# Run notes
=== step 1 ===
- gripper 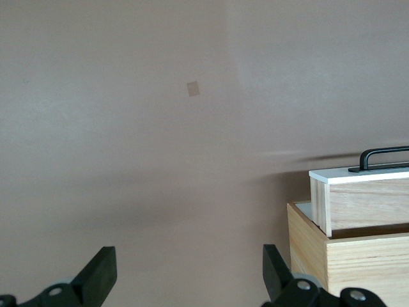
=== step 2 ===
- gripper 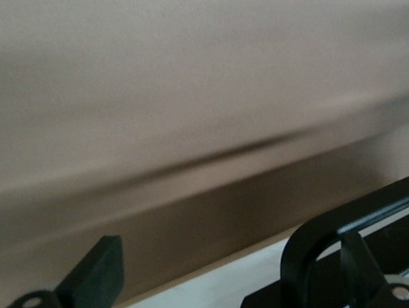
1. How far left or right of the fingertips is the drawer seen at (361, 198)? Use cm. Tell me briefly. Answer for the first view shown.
Just about 27.5 cm to the right.
